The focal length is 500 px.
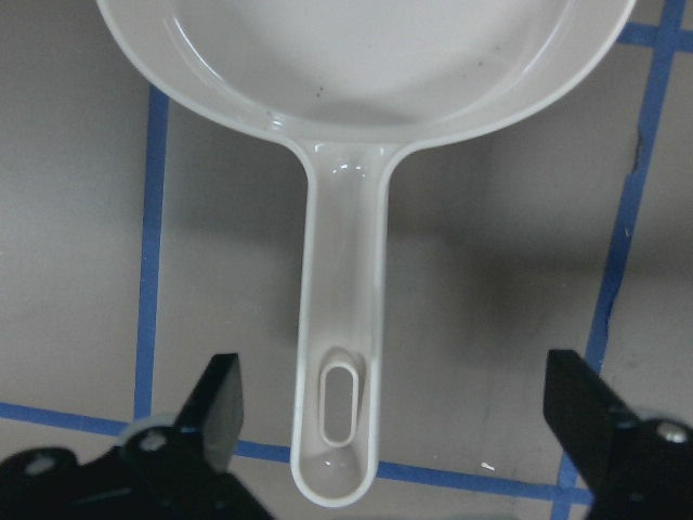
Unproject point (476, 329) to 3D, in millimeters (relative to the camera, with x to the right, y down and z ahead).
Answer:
(66, 37, 262)

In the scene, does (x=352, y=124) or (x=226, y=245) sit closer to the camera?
(x=352, y=124)

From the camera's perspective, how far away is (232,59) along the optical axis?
0.768 ft

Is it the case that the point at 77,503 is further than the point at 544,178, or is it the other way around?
the point at 544,178

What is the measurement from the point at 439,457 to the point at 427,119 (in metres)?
0.176

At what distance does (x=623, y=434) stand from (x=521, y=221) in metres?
0.163

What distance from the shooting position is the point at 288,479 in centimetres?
27.3

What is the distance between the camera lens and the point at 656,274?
0.255 meters

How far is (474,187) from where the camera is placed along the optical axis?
10.10 inches

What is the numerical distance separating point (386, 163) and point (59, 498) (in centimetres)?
17.2

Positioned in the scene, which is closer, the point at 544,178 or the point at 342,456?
the point at 342,456

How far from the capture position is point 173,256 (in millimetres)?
268

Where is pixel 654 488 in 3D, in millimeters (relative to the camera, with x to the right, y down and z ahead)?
(56, 42, 91)

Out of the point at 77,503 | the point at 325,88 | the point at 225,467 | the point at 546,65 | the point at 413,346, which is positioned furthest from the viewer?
the point at 413,346

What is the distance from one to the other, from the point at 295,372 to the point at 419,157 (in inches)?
5.16

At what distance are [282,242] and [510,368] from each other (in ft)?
0.450

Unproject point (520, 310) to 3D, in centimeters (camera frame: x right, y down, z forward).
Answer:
(8.8, 2.7, 26.0)

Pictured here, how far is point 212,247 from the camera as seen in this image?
26.6 centimetres

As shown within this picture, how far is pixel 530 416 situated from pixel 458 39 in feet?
0.634

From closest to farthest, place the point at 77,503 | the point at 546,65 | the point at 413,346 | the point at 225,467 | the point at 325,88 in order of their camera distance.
the point at 77,503 → the point at 225,467 → the point at 546,65 → the point at 325,88 → the point at 413,346

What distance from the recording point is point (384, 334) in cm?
26.5

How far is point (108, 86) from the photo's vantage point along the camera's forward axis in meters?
0.263

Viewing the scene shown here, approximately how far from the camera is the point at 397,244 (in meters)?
0.260
